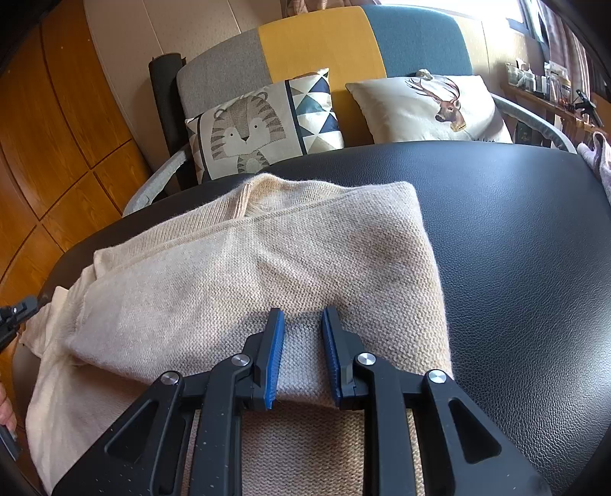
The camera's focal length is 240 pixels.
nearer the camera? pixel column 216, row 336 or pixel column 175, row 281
In this photo, of pixel column 216, row 336 and pixel column 175, row 281, the one closer to the camera is pixel column 216, row 336.
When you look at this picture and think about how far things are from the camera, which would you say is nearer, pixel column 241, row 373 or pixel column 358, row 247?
Depth-wise, of pixel column 241, row 373 and pixel column 358, row 247, the nearer is pixel column 241, row 373.
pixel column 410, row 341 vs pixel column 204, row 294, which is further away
In terms of distance to the camera, between pixel column 410, row 341 and pixel column 204, row 294 the larger belongs to pixel column 204, row 294.
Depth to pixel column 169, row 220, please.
From the lens, pixel column 169, row 220 is about 0.216 m away.
